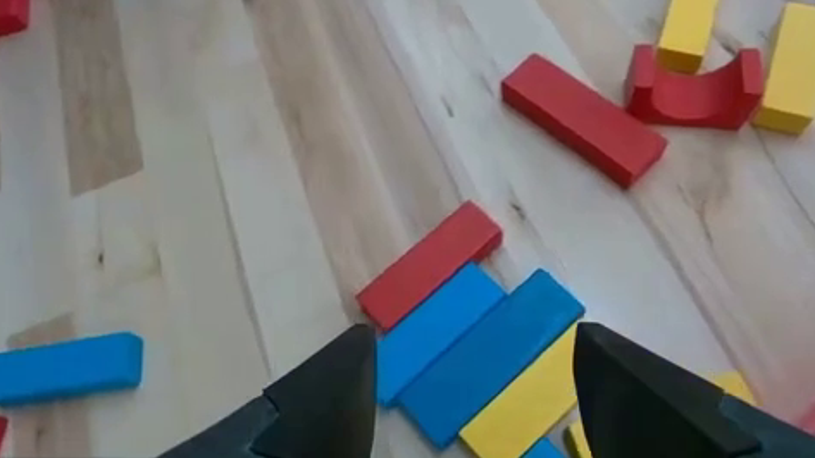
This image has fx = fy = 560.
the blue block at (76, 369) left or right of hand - left
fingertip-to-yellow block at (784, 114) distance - 261 mm
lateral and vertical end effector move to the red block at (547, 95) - 58 mm right and 30 mm up
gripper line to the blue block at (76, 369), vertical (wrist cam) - 91 mm down
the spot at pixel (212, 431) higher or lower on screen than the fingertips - lower
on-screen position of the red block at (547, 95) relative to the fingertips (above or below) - above
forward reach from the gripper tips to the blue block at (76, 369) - 138 mm
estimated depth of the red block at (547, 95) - 304 mm
